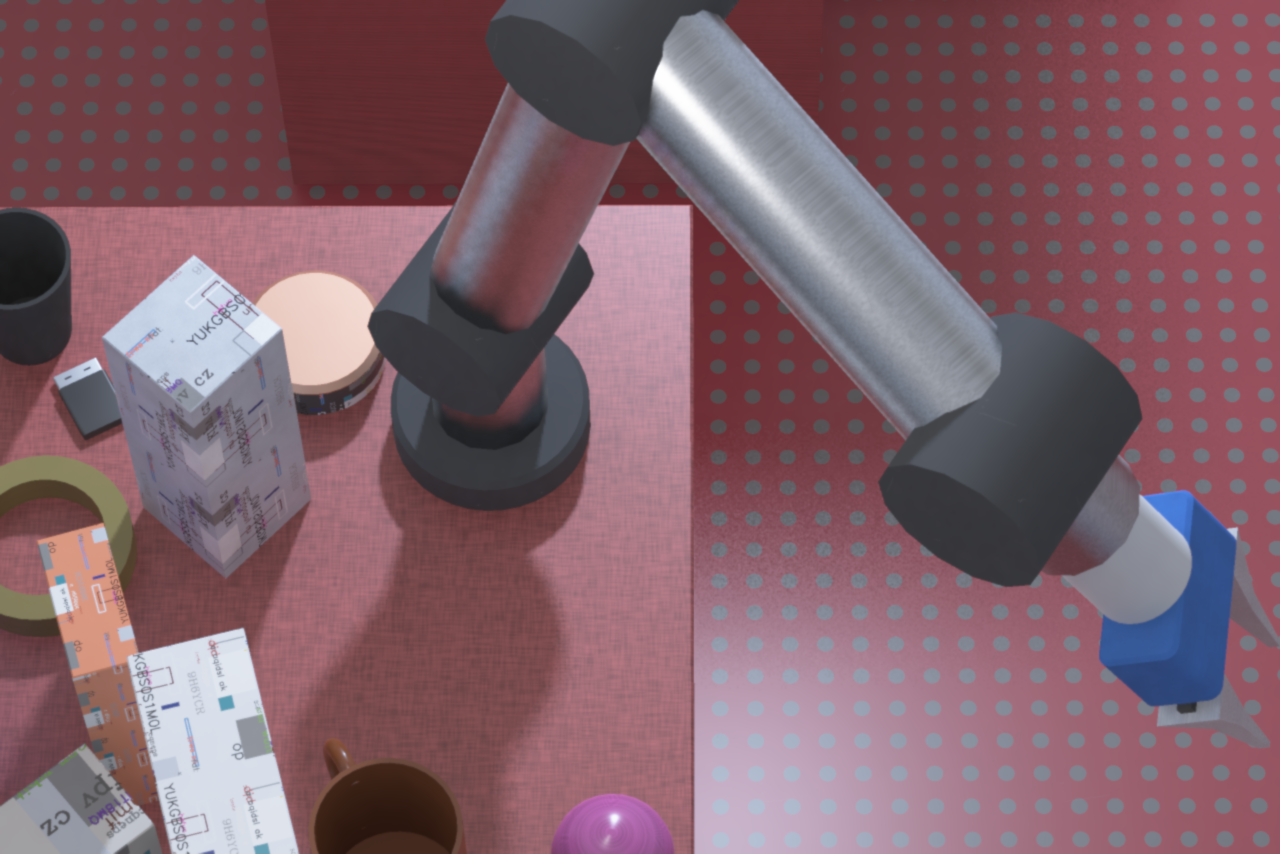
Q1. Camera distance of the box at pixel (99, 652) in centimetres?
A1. 244

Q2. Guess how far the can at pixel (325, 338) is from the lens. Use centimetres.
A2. 270

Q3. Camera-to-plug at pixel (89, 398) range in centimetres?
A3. 271

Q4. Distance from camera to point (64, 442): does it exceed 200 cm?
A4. Yes

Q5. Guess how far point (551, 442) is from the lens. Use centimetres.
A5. 266

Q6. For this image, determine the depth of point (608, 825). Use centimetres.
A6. 251

